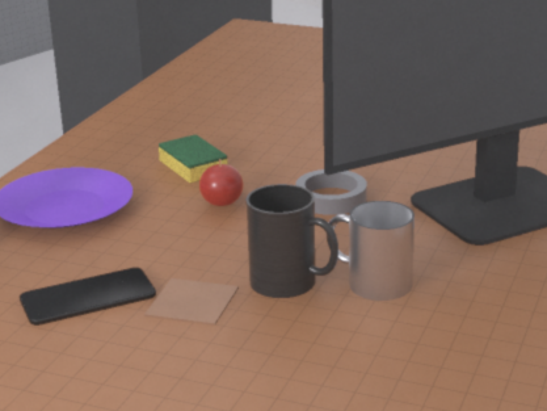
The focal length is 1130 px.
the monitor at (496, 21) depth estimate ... 4.8 ft.
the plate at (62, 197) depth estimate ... 5.4 ft.
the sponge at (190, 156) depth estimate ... 5.6 ft.
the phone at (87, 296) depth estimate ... 4.5 ft.
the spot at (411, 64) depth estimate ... 4.6 ft.
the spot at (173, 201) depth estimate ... 5.4 ft.
